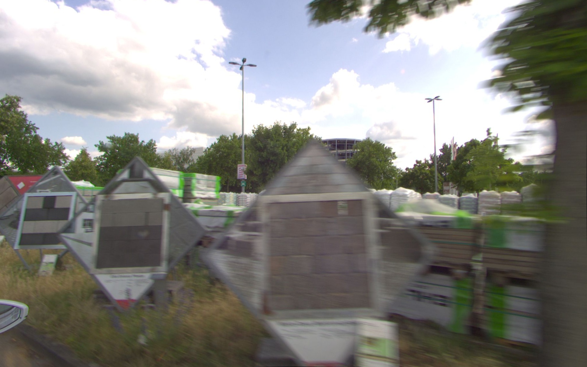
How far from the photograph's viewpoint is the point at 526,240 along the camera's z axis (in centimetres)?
268

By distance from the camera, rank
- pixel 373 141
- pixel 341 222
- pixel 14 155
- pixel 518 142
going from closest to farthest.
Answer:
pixel 518 142 < pixel 341 222 < pixel 14 155 < pixel 373 141

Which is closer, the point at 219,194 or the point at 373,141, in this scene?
the point at 219,194

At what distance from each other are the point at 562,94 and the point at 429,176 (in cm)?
4954

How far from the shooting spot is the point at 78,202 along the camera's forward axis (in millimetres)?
5089

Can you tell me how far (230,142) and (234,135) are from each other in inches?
56.8

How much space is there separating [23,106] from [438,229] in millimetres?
12826

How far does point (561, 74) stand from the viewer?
1472 mm

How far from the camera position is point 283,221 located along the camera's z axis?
7.76 feet

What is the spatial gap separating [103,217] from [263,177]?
19.8 metres

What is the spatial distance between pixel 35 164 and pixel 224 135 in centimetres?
2707

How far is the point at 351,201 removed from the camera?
239cm

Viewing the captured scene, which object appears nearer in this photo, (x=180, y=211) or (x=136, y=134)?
(x=180, y=211)

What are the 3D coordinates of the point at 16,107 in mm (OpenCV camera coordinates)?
(-9041, -2572, 9802)

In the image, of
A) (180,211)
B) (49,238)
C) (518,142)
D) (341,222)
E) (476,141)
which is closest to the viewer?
(518,142)

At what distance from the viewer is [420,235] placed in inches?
124

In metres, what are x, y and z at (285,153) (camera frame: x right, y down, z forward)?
(-0.60, -2.50, 22.29)

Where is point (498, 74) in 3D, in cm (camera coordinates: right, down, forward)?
(122, -66, 179)

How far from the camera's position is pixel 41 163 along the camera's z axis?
1622 inches

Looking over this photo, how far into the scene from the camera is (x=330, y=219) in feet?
7.86

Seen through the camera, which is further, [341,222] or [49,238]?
[49,238]

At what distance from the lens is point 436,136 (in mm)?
33968

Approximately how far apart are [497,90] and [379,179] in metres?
60.6
